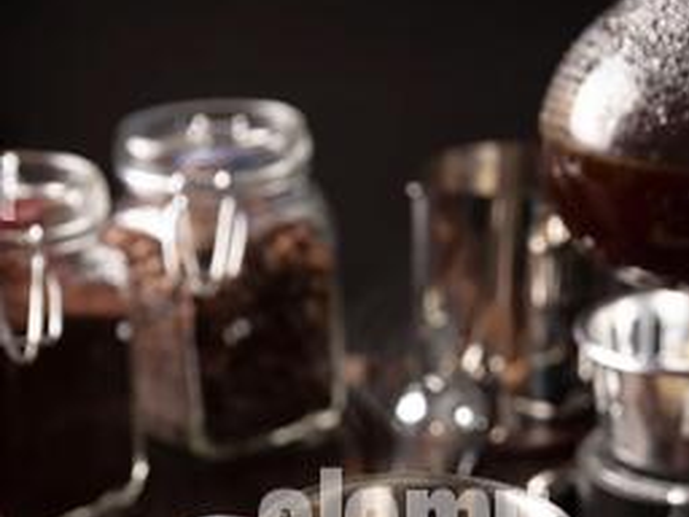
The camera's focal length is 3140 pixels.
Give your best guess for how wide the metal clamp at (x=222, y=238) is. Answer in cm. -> 2.6 cm
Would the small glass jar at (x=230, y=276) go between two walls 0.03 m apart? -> nope
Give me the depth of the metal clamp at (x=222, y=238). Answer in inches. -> 39.3 in
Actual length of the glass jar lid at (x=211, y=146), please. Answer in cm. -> 6.3 cm
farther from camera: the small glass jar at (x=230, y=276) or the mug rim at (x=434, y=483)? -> the small glass jar
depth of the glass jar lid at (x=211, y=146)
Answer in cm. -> 102.3 cm
